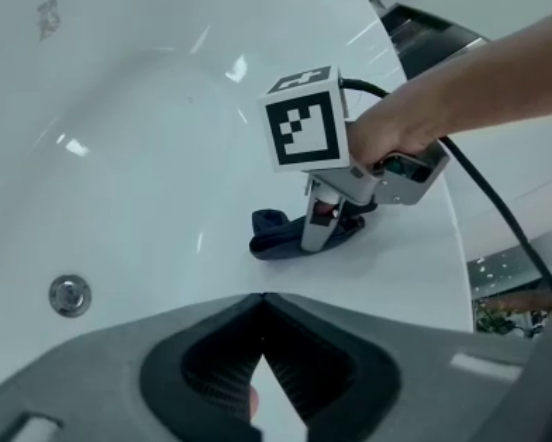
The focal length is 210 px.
> Please tell me the depth of the point at column 196, row 344 as seen from the camera.
Looks like 0.065 meters.
> between the point at column 280, row 86 and the cloth located at column 271, row 238 which is further from camera
The cloth located at column 271, row 238 is further away.
> Is the point at column 356, row 47 nearer to the camera than the point at column 368, row 140, or the other way round?
the point at column 368, row 140
> More than 0.2 meters between the camera and the point at column 383, row 62? Reply YES or NO.
YES
> If I'm looking through this camera, how far away is the point at column 148, row 279?
The point at column 148, row 279 sits about 0.344 meters away.
> From where this photo was taken, how far away is the point at column 166, row 159?
The camera is 0.428 meters from the point at column 166, row 159.
